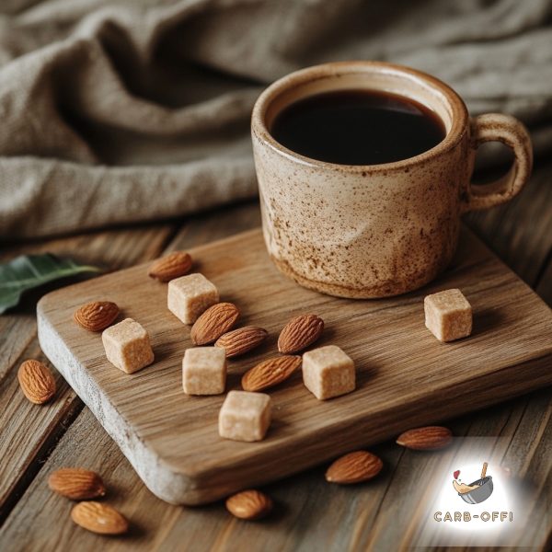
the almond at [270, 373] depth (from camera) ... 0.52m
d(the almond at [270, 373], the brown sugar cube at [128, 346]) ... 0.05m
the black coffee at [357, 127] distance from the mug rim at [360, 68] ... 0.03m
the brown sugar cube at [128, 346] distance from lens ... 0.52m
Distance (the spot at pixel [443, 255], the speckled brown mug at [375, 200]) ... 0.05m
depth of the black coffee ... 0.56m
spatial distance the spot at pixel [328, 232] to the spot at pixel [9, 70] ... 0.19m
